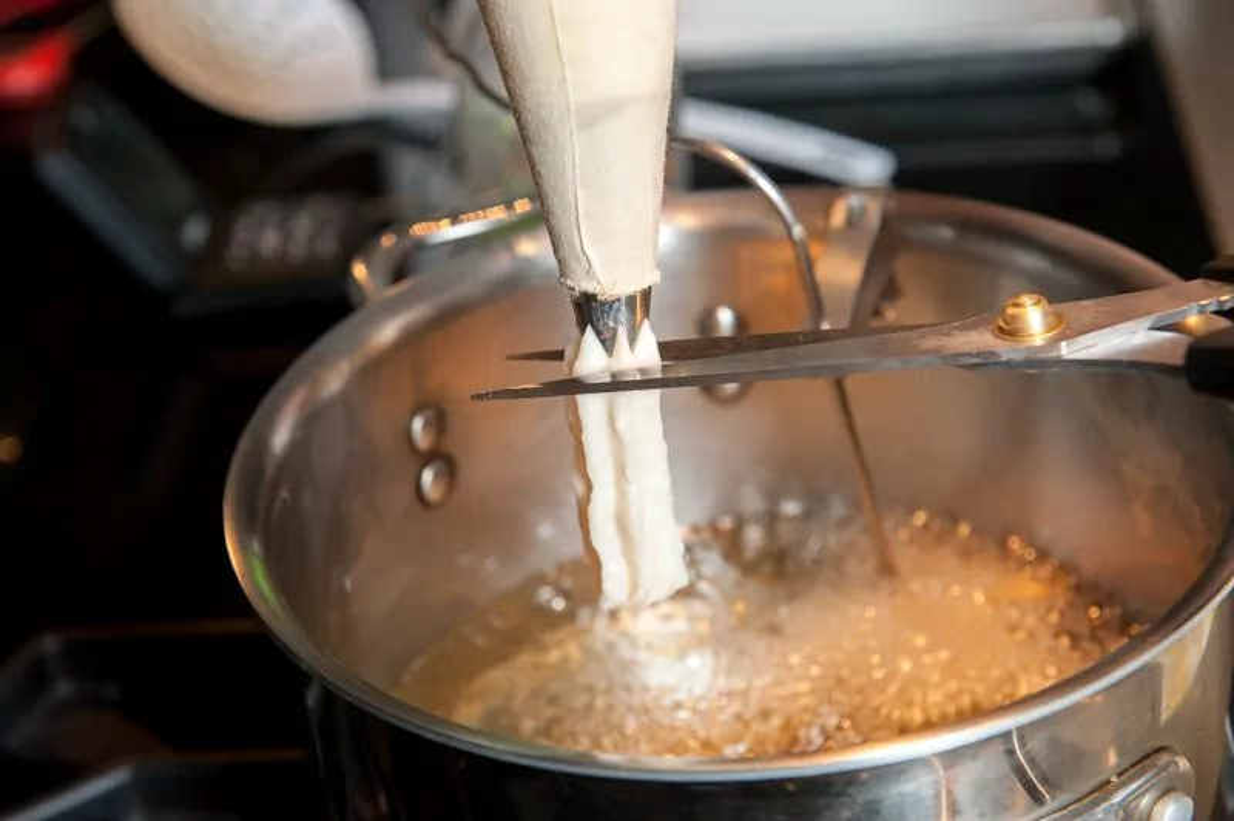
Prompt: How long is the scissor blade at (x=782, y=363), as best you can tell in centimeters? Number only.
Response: 11.2

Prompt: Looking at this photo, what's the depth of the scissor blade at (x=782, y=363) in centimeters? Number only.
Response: 47.4

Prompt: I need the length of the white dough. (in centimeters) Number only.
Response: 6.3

